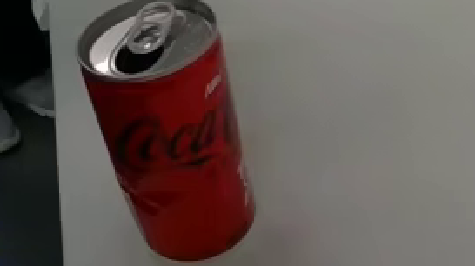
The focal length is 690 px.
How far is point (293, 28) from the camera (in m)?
0.418
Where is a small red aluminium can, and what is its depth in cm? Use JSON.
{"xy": [159, 91], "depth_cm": 23.1}
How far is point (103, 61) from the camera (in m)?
0.241
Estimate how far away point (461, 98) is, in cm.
34.7
